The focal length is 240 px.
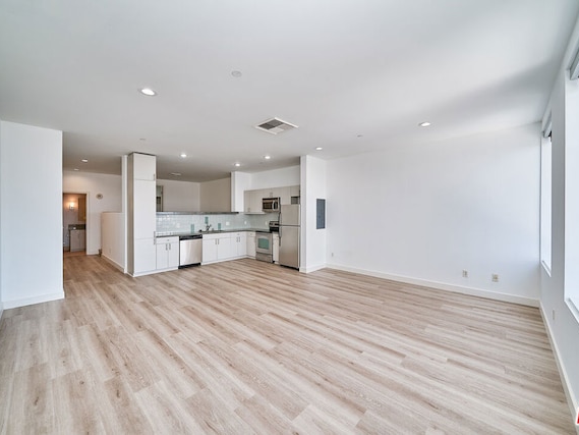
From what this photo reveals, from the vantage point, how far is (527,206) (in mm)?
3314

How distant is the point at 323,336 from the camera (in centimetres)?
261

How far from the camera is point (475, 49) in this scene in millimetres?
1810

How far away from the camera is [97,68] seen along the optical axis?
2163mm

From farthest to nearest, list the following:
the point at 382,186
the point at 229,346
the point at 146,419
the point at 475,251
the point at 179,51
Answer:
the point at 382,186 → the point at 475,251 → the point at 229,346 → the point at 179,51 → the point at 146,419

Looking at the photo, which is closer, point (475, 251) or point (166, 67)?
point (166, 67)

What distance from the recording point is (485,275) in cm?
367

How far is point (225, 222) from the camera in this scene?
24.9 feet

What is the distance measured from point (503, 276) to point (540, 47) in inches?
122

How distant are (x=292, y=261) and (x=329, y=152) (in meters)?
2.69

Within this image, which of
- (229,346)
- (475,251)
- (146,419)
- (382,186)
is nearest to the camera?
(146,419)

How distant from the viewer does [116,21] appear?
1625mm

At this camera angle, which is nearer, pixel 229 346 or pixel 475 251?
pixel 229 346

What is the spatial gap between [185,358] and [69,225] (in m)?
9.02

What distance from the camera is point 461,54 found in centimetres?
187

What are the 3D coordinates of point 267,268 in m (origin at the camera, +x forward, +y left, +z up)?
(5.91, 0.53, -1.25)

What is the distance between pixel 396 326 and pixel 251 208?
17.9 ft

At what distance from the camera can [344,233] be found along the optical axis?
215 inches

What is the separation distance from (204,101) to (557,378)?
4.19 m

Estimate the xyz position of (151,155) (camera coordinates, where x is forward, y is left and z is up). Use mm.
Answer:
(5366, 2996, 1352)

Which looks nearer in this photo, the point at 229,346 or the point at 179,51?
the point at 179,51

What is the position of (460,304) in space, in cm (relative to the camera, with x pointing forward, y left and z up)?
(344, -254, -128)

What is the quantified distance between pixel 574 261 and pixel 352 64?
7.85 feet
